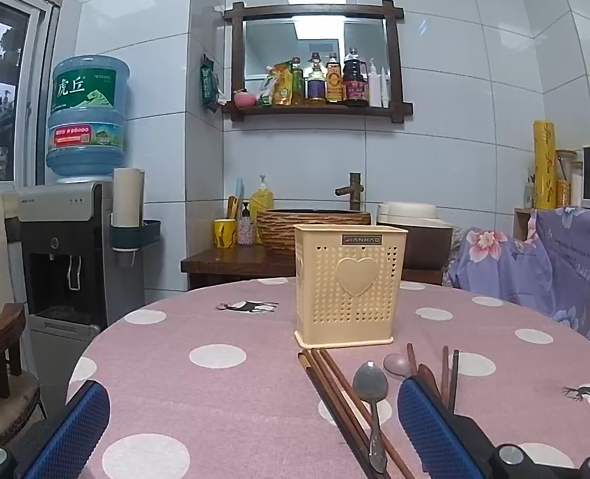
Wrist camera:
Judging by eye, the point at (424, 177) is 1415 millimeters from the camera.
The real-world distance between the point at (424, 177) and the point at (368, 372) is approximately 1229 millimeters.
In the depth comparison of the point at (512, 89) and the point at (375, 437), the closer one is the point at (375, 437).
Depth comparison of the point at (557, 252) and the point at (368, 372): the farther is the point at (557, 252).
distance from the point at (557, 252) to the point at (512, 89) is roughly 779 millimeters
